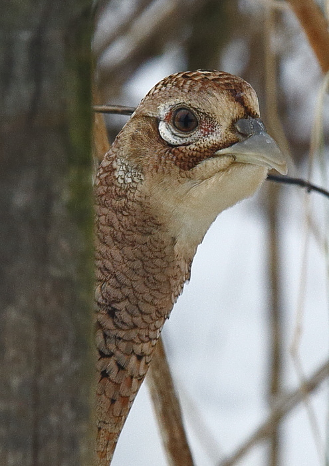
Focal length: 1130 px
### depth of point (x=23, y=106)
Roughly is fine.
29 cm, roughly.

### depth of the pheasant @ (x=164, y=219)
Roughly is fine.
43 cm, roughly.

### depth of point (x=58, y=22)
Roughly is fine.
29 cm, roughly.

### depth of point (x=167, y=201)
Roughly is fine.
42 cm, roughly.

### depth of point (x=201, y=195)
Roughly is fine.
42 cm, roughly.

